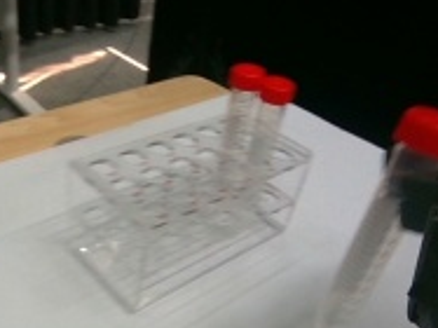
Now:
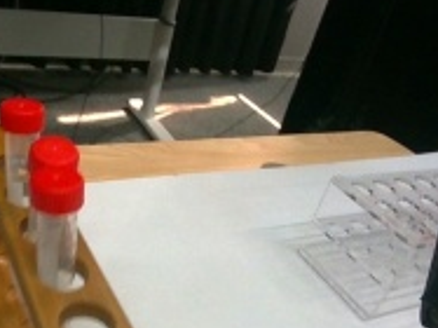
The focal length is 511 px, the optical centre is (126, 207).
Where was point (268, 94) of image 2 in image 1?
[138, 42]
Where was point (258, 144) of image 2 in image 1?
[57, 117]
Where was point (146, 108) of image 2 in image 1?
[9, 81]
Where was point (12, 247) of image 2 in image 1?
out of view
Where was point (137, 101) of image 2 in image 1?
out of view
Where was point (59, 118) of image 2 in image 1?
out of view
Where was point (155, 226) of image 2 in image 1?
out of view
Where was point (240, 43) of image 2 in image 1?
out of view
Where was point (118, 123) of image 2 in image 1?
out of view
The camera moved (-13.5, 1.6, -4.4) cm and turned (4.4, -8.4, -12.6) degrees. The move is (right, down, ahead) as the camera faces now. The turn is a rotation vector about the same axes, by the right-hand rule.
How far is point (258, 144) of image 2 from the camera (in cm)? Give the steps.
Match in image 1: (57, 117)
Lens distortion: small
Without the rotation = (57, 117) rotated by (-4.4, 8.4, 12.6) degrees = (149, 153)
Shift in x = 149 − 258 = -109 px
Pixels from centre = 149 − 126 = 23 px
Depth = (focal length × move right − pixels from centre × move ahead) ÷ shift = (511 × (-13.5) − 23 × (-4.4)) ÷ (-109) = (-6898.5 − (-101.2)) ÷ (-109) = -6797.3 ÷ (-109) = 62.4 cm
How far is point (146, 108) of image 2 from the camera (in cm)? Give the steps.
Match in image 1: (9, 81)
Lens distortion: small
Without the rotation = (9, 81) rotated by (-4.4, 8.4, 12.6) degrees = (111, 110)
Shift in x = 111 − 146 = -35 px
Pixels from centre = 111 − 126 = -15 px
Depth = (focal length × move right − pixels from centre × move ahead) ÷ shift = (511 × (-13.5) − (-15) × (-4.4)) ÷ (-35) = (-6898.5 − 66) ÷ (-35) = -6964.5 ÷ (-35) = 199.0 cm
